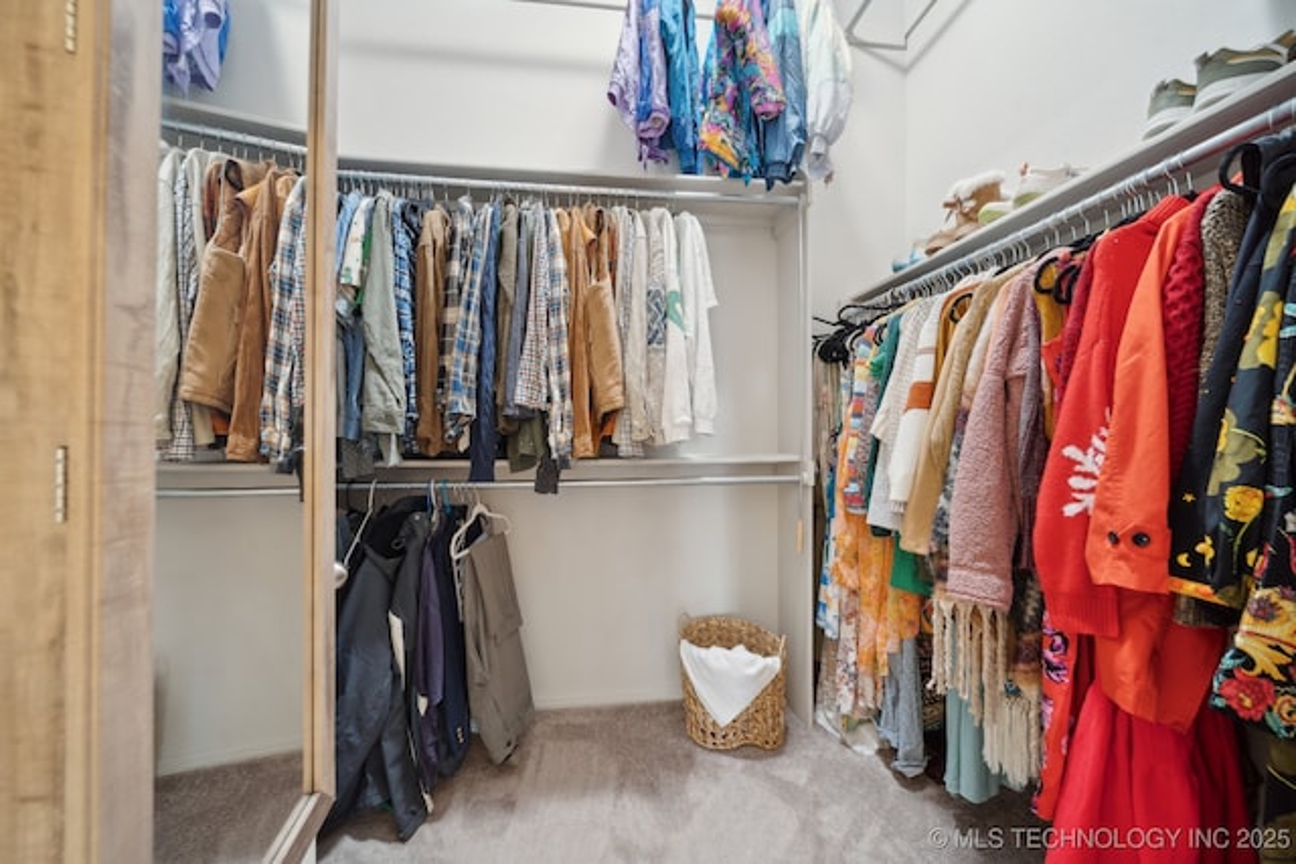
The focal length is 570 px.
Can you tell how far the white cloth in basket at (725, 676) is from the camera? 178.3cm
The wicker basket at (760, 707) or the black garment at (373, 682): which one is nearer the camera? The black garment
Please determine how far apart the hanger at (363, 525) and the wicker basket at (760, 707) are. 132.6cm
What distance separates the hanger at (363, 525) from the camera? 169.2cm
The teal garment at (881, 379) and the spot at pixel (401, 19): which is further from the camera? The spot at pixel (401, 19)
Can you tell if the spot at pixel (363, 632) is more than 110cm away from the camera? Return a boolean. True
